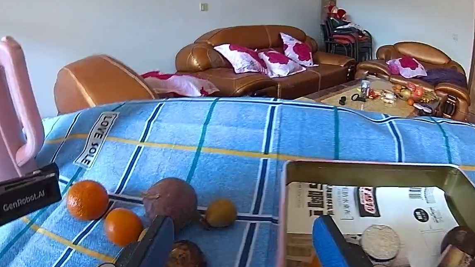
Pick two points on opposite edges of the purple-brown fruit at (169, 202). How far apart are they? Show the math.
Real span ≈ 4.3 cm
Edges: (157, 181), (184, 226)
Span in pixels = √((184 - 157)² + (226 - 181)²) = 52 px
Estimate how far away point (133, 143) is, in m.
0.31
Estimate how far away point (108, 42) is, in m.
1.85
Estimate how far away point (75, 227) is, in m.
0.21
